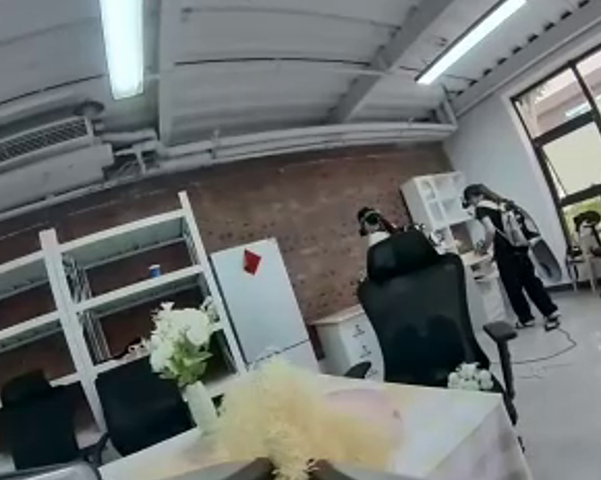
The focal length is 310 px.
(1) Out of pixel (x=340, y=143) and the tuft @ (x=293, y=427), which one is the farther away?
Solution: pixel (x=340, y=143)
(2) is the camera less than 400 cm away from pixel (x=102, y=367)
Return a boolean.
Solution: true
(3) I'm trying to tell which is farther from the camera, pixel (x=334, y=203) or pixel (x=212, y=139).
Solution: pixel (x=334, y=203)
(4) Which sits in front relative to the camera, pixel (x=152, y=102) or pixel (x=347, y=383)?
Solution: pixel (x=347, y=383)
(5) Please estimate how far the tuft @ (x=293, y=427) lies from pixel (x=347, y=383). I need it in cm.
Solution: 67 cm
